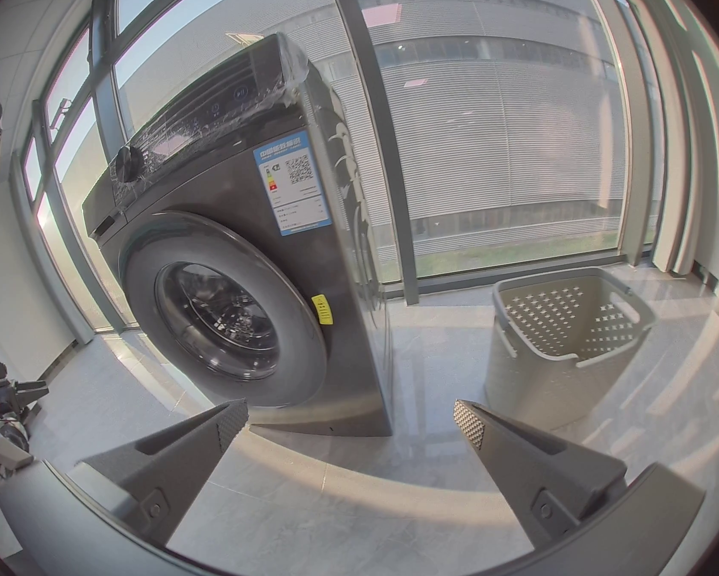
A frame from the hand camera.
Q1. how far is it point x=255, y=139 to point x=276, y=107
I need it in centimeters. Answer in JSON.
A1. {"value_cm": 4.4}

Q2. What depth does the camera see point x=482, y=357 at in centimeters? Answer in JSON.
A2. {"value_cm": 71.6}

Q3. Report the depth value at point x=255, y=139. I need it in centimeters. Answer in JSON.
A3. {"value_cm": 20.6}

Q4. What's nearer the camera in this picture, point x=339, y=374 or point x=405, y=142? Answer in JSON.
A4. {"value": "point x=339, y=374"}

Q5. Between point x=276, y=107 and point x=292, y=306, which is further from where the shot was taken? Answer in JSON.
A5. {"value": "point x=292, y=306"}

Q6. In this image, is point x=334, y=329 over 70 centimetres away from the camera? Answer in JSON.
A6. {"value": false}

